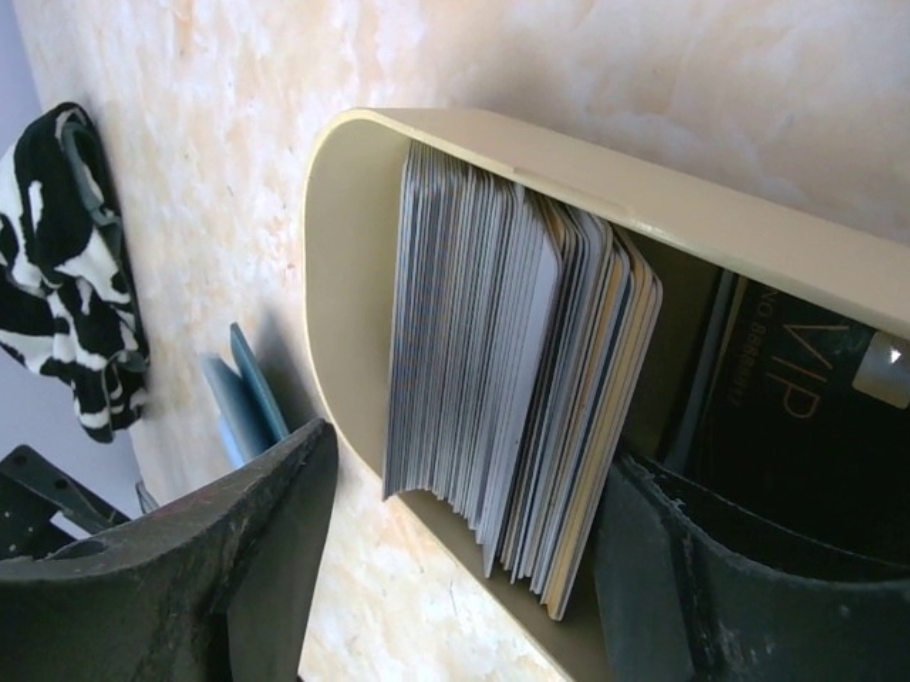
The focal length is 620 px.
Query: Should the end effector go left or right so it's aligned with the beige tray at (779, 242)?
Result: Right.
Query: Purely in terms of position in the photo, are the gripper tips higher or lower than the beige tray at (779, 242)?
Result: Lower.
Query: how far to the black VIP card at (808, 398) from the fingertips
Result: 76 millimeters.
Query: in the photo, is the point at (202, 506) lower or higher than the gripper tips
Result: Lower.
